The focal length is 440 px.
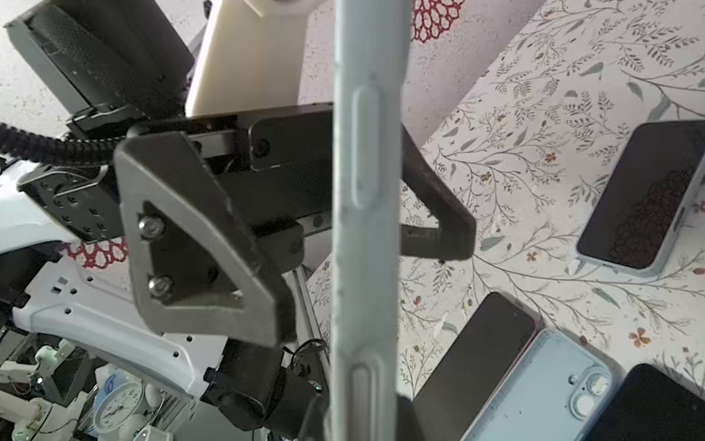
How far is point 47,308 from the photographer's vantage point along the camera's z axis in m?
0.44

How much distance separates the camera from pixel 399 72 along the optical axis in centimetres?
6.0

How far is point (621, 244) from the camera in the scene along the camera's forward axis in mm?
371

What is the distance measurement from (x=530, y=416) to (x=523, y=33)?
580 mm

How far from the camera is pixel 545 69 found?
60.4 centimetres

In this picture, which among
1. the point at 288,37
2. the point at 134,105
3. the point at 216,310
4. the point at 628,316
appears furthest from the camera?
the point at 628,316

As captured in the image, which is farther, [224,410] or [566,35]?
[566,35]

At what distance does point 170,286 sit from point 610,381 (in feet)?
1.03

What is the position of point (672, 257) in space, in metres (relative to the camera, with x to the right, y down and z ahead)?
(0.257, 0.027, 0.344)

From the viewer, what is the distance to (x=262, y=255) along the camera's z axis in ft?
0.40

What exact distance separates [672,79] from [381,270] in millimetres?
515

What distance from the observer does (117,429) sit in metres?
0.88

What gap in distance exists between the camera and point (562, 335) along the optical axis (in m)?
0.37

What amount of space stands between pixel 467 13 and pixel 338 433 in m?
0.81

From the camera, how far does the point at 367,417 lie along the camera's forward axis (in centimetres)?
6.7

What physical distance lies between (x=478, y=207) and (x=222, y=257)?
1.551ft

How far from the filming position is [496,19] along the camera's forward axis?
2.525 feet

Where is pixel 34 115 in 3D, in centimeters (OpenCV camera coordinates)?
(-46.7, -14.8, 64.2)

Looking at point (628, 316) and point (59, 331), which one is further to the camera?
point (59, 331)

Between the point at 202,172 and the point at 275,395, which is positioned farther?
the point at 275,395

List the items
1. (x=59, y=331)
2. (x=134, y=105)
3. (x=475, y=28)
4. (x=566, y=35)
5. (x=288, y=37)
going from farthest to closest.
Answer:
(x=475, y=28)
(x=566, y=35)
(x=59, y=331)
(x=134, y=105)
(x=288, y=37)

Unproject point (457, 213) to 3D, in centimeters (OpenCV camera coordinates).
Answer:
(3.7, -0.3, 15.1)

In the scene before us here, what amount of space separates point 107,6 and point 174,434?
2.564 ft
